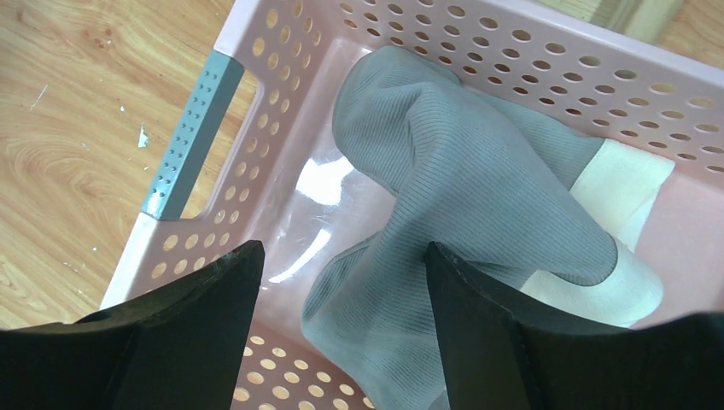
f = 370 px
Input: Claim one: the light grey briefs located at [478, 196] sits left of the grey handle located at [192, 128]. Claim two: the light grey briefs located at [478, 196] sits right of the grey handle located at [192, 128]. Which claim is true, the first claim or the second claim?
Output: the second claim
Input: If a detector's box for the grey handle located at [192, 128] landed squarely on the light grey briefs located at [478, 196], is the box displaced to the right or left of where it belongs?
Output: right
Input: If a gradient fades the image to black at its bottom edge, which of the light grey briefs located at [478, 196] or the grey handle located at [192, 128] would be dimmed more?
Output: the light grey briefs
